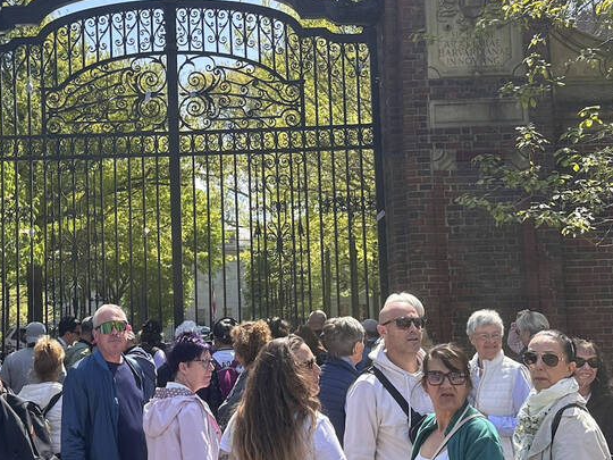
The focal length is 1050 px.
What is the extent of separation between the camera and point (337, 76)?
18328mm

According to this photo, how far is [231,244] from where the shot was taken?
31051 mm

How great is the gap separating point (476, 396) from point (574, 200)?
3612 mm

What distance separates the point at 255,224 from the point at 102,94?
7.64 feet

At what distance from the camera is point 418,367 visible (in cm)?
545

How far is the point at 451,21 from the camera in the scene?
10885mm

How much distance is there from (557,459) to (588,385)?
2.74 m

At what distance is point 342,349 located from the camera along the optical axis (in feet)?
19.2

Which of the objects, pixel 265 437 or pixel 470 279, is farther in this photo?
pixel 470 279

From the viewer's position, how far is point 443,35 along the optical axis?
10.9m

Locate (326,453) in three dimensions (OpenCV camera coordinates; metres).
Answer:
(0.07, 0.87, 4.10)

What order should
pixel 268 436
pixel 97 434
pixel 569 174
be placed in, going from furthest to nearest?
pixel 569 174
pixel 97 434
pixel 268 436

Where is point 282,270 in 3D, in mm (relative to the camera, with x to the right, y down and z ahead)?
(-262, 427, 10969)

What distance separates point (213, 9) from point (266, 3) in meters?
1.47

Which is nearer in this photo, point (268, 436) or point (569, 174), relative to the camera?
point (268, 436)

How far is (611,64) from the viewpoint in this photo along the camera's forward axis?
10.8 metres

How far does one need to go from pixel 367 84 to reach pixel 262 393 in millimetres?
13768

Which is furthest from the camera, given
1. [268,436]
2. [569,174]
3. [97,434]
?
[569,174]

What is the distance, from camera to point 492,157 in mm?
10277

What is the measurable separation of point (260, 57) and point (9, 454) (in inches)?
290

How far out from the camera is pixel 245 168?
12.1 m

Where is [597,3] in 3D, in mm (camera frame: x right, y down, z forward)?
(2516, -1966, 9373)

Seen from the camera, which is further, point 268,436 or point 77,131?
point 77,131
